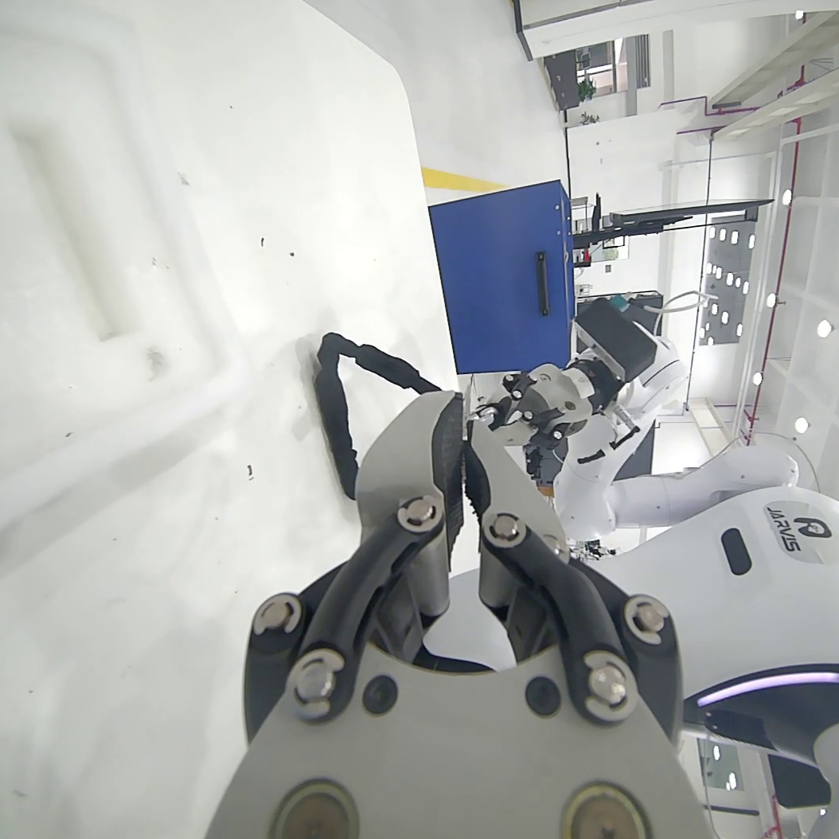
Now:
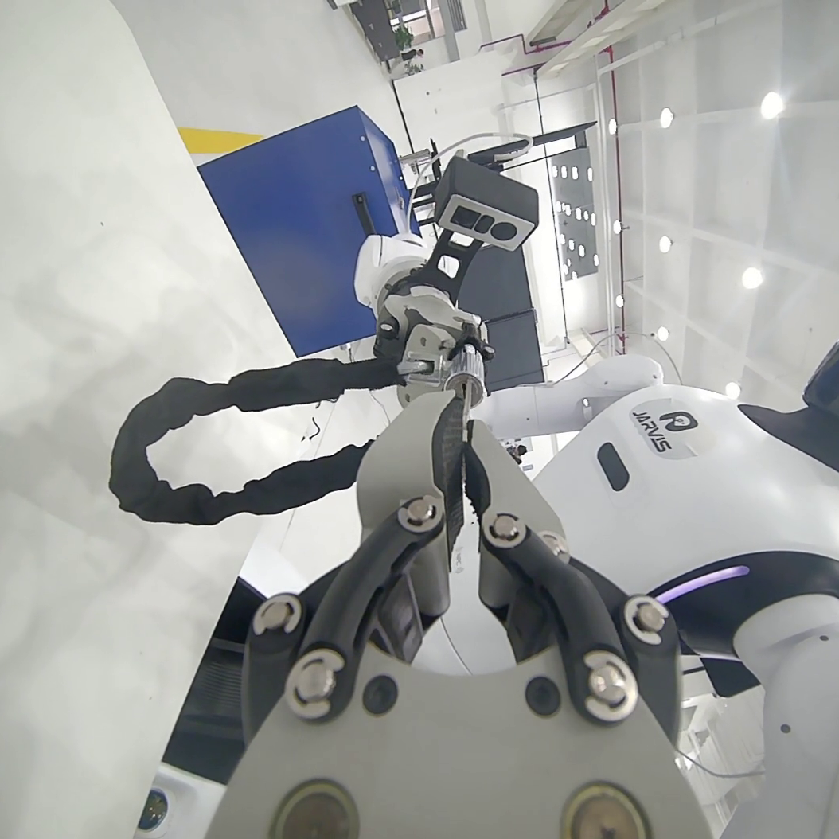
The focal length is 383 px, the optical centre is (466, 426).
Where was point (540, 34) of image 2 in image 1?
[724, 98]
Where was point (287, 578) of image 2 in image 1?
hidden
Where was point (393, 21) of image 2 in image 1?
[579, 72]
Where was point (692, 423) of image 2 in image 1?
[826, 533]
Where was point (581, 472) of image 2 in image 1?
[701, 549]
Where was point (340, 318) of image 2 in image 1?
[493, 349]
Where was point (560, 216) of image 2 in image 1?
[709, 278]
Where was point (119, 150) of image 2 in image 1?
[388, 202]
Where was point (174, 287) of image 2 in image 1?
[399, 311]
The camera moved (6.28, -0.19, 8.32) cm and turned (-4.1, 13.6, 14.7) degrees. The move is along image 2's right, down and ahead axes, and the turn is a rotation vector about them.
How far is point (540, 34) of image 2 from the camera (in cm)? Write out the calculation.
In image 1: (724, 98)
Lens distortion: too large to triangulate
Depth by eye: about 542.1 cm
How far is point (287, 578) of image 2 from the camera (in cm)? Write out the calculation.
In image 1: hidden, so can't triangulate
Depth by eye: about 87.9 cm
